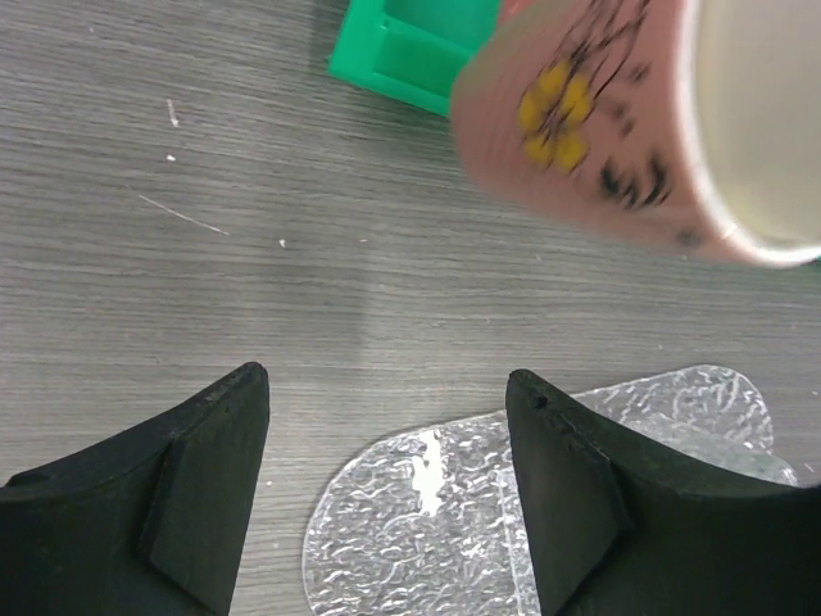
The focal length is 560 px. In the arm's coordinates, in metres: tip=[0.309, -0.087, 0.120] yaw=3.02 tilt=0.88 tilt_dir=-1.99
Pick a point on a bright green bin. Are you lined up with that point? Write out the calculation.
Bright green bin: pixel (408, 39)
Where the gripper would land if it went straight down: (310, 342)
Offset right in the picture: about 0.028 m
Offset up in the picture: about 0.117 m
Picture right, in the arm's axes = (cos(yaw), sin(yaw)) = (cos(3.02), sin(3.02)) = (-0.993, 0.121)
Picture up, in the arm's axes = (-sin(yaw), cos(yaw)) = (-0.121, -0.993)
Move = offset right * picture right + offset up * picture up = 0.028 * (-0.993, 0.121) + 0.117 * (-0.121, -0.993) = (-0.042, -0.113) m
New position = tip + move = (0.309, -0.087) + (-0.042, -0.113) = (0.267, -0.200) m
Length of the move = sqrt((-0.042)^2 + (-0.113)^2) = 0.121 m
Lined up (within 0.02 m)? 0.121 >= 0.02, so no
